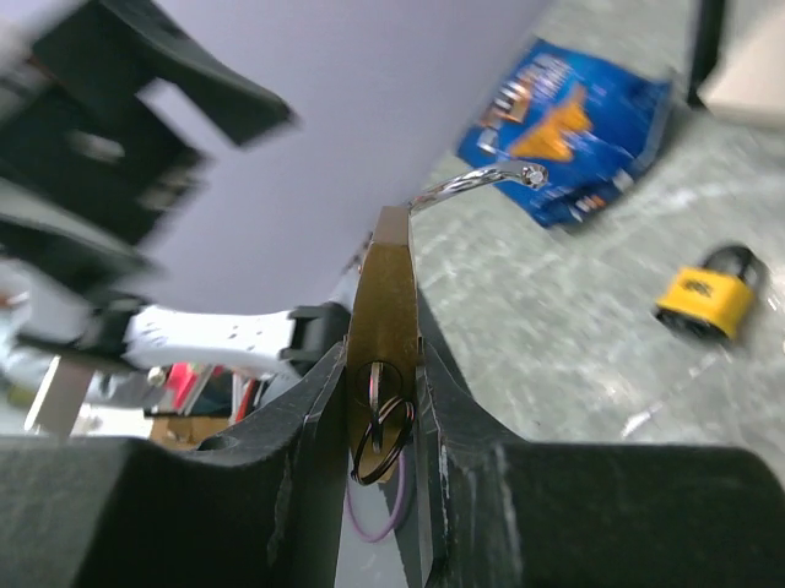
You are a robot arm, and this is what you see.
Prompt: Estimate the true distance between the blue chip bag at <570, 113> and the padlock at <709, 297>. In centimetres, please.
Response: 25.2

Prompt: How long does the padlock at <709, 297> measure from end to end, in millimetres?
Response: 69

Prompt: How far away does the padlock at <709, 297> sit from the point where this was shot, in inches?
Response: 12.3

